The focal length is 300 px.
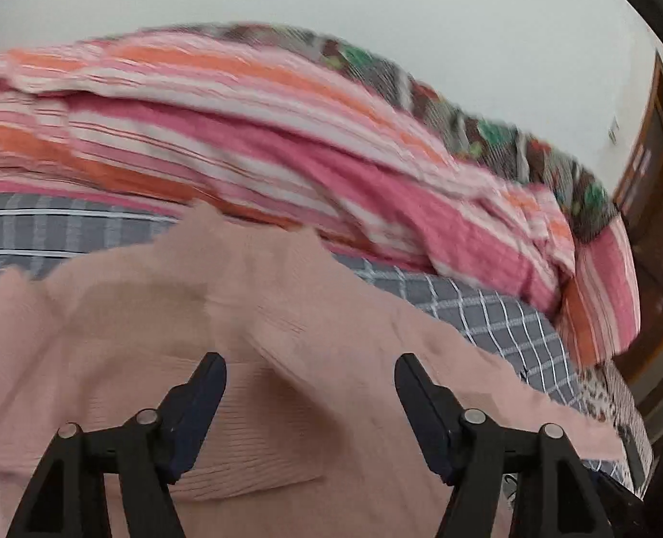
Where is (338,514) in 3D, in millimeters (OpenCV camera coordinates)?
(7, 140, 127)

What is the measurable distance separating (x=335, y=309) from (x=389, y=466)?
0.140 m

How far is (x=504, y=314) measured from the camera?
0.365 m

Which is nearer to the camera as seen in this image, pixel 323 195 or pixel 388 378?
pixel 388 378

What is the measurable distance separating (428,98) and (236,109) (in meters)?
0.343

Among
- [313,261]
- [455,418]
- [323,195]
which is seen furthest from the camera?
[323,195]

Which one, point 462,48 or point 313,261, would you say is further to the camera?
point 462,48

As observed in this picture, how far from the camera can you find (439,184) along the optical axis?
339 millimetres

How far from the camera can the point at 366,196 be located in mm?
315

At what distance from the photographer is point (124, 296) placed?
0.180 metres

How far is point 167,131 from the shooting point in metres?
0.242

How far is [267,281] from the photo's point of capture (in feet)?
0.812

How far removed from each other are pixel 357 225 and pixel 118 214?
0.249 meters

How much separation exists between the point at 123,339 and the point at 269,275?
132mm

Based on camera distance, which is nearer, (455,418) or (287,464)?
(455,418)

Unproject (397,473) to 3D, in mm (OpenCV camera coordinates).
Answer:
(47, 135, 160)

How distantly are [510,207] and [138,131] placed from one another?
0.495 m

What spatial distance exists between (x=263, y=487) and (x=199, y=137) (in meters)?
0.298

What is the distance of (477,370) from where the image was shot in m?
0.273

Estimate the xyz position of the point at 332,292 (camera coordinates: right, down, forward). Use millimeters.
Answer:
(1, 21, 267)

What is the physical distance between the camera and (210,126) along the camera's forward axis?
0.253 m

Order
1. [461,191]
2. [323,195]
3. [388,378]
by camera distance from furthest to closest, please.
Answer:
[461,191], [323,195], [388,378]

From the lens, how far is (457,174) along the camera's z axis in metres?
0.367
